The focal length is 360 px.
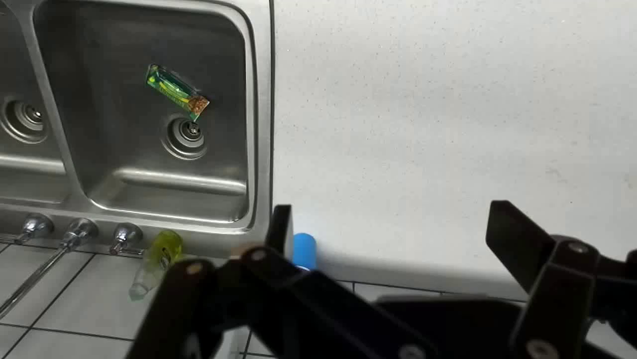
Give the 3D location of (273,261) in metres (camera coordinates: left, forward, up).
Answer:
(0.014, 0.109, -0.026)

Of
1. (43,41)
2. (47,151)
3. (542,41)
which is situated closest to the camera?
(542,41)

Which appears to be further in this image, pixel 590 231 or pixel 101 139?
pixel 101 139

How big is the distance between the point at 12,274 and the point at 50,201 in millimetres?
163

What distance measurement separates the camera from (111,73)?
30.12 inches

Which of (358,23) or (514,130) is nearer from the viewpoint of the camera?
(358,23)

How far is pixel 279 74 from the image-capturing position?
2.014ft

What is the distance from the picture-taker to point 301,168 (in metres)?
0.701

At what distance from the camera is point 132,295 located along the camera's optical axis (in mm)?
698

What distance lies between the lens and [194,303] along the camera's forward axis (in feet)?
0.300

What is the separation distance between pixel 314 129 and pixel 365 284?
395 mm

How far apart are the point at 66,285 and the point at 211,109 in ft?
1.534

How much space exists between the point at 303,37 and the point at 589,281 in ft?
1.832

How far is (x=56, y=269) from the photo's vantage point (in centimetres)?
77.4

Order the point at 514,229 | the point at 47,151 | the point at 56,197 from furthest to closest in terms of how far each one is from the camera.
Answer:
the point at 47,151 → the point at 56,197 → the point at 514,229

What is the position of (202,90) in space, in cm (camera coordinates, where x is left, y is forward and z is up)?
(25.4, 77.3, 17.9)

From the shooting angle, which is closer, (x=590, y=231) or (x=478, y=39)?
(x=478, y=39)

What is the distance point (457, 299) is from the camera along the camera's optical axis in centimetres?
9.5

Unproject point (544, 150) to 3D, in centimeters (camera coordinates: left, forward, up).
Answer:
(-39.7, 64.9, 4.4)

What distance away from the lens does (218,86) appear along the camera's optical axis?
2.508 ft

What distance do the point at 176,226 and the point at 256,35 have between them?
438 mm

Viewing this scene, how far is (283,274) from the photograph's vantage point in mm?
102

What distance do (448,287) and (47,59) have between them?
920mm
